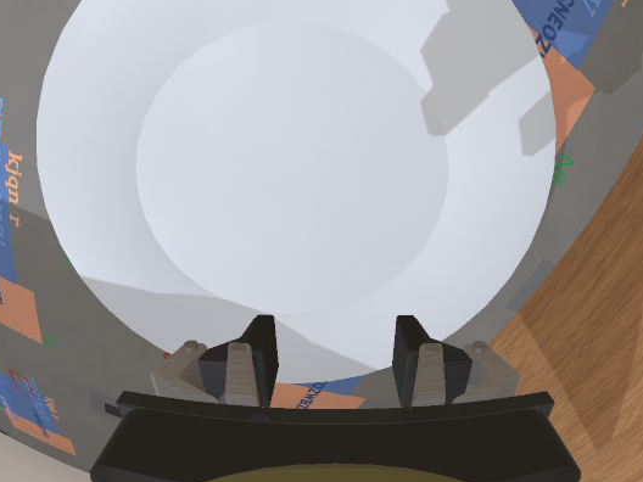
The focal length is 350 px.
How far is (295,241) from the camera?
0.181 meters

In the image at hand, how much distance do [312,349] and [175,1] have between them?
0.659 feet

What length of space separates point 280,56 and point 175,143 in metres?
0.061

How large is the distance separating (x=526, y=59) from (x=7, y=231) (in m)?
0.312

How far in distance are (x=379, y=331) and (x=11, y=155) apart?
248mm

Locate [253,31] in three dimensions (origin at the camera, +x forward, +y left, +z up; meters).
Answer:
(0.128, 0.029, 0.087)

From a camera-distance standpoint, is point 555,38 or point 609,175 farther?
point 609,175

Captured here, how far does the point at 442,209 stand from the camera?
174 millimetres

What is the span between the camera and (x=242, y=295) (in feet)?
0.650

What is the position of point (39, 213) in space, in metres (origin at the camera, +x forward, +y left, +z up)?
(0.168, 0.171, 0.018)

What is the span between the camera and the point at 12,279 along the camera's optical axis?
0.630ft

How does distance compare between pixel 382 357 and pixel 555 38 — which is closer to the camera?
pixel 555 38

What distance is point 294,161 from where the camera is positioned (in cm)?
15.9

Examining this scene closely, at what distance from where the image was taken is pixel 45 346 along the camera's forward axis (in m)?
0.228

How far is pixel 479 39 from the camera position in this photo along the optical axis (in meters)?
0.123

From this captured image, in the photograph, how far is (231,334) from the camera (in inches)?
8.12

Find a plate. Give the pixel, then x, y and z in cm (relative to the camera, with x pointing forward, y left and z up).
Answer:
[296,150], at (15.6, 1.1, 4.1)
